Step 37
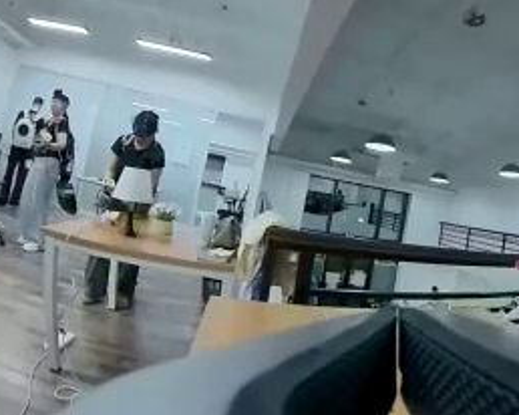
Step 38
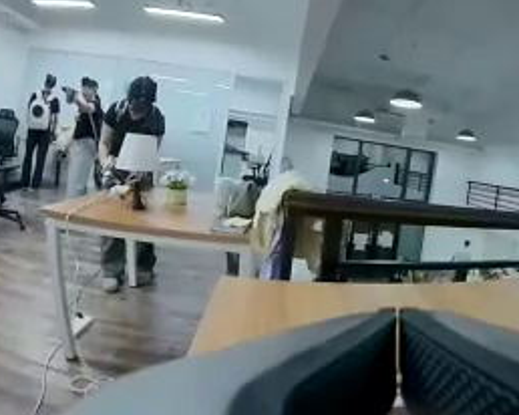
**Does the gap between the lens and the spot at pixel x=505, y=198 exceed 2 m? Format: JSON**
{"answer": true}

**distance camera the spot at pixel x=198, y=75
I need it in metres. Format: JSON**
{"answer_m": 5.17}

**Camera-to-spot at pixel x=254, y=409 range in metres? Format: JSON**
{"answer_m": 0.06}

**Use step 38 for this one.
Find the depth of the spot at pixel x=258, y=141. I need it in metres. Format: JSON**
{"answer_m": 5.65}

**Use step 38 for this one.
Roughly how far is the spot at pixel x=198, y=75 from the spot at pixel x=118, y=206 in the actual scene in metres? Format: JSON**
{"answer_m": 4.19}

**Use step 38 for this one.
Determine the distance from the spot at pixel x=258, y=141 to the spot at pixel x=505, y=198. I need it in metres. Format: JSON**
{"answer_m": 5.35}

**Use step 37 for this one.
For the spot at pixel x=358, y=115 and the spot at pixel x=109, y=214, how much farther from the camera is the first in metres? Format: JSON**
{"answer_m": 3.55}

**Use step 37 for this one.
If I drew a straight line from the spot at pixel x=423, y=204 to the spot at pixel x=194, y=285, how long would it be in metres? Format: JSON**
{"answer_m": 4.62}

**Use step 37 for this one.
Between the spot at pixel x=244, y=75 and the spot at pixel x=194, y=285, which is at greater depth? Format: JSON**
{"answer": "spot at pixel x=244, y=75"}

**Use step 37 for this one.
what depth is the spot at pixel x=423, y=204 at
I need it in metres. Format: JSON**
{"answer_m": 5.64}

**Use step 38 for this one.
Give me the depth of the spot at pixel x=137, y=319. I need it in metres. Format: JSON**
{"answer_m": 2.03}

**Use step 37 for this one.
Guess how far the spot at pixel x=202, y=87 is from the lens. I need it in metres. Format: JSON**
{"answer_m": 5.48}

